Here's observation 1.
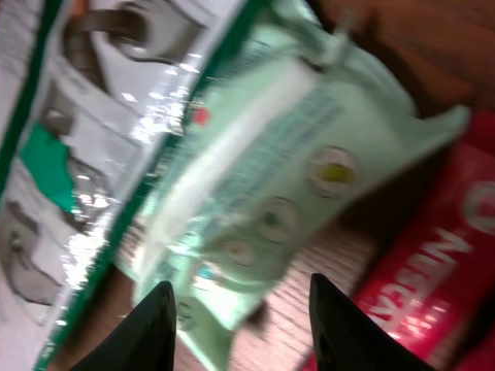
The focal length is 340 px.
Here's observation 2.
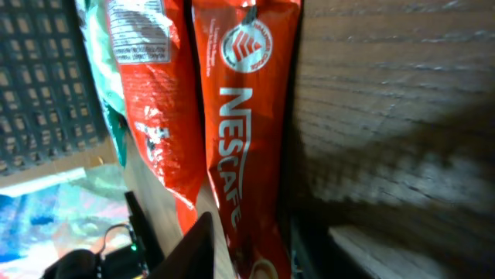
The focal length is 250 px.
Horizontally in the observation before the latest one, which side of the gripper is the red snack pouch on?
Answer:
right
